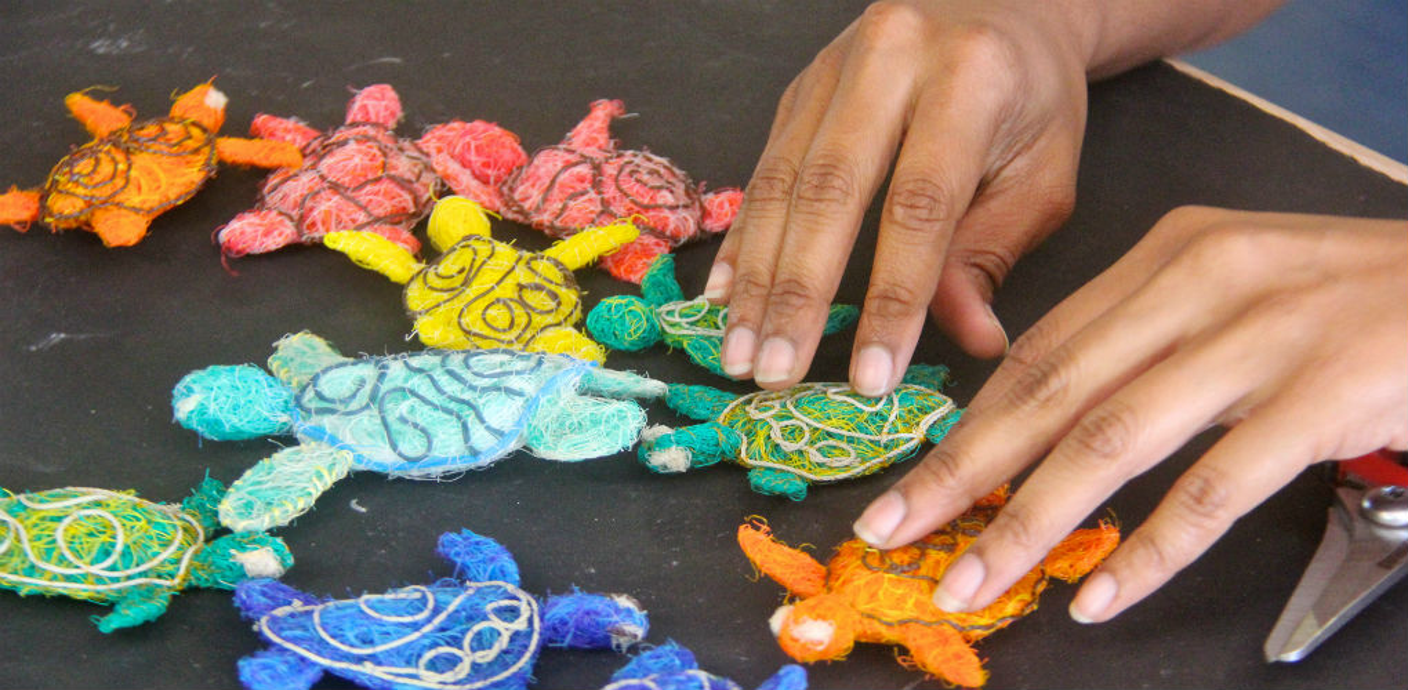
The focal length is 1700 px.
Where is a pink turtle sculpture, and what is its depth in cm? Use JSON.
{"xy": [592, 191], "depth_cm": 54.3}
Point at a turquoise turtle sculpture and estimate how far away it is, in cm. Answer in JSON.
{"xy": [401, 417], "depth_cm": 46.0}
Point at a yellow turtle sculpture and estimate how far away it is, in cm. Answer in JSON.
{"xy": [489, 282], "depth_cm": 50.4}
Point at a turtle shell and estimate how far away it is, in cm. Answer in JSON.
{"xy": [429, 406], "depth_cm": 46.2}
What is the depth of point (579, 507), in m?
0.46
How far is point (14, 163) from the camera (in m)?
0.58
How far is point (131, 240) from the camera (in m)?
0.53
